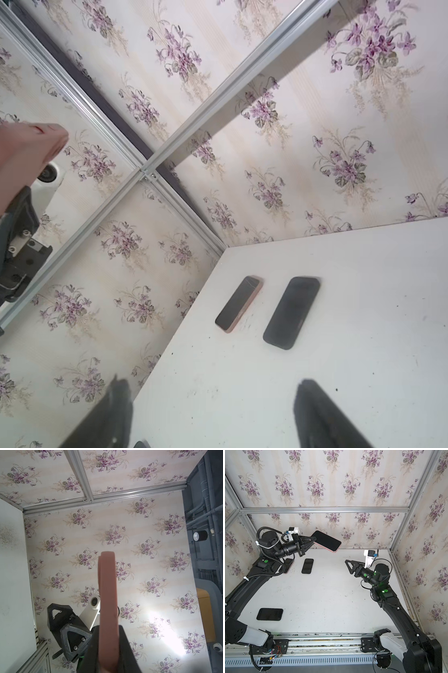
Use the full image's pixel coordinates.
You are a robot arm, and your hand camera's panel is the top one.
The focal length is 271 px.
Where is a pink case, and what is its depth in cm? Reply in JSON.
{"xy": [239, 304], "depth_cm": 68.2}
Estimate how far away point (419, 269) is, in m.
0.429
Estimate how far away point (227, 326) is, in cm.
65.6
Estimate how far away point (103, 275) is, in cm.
80.3
